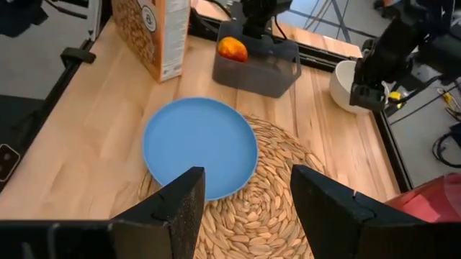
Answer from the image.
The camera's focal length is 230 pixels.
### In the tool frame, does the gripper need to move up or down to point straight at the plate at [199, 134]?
down

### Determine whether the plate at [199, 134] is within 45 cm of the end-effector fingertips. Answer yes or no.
yes

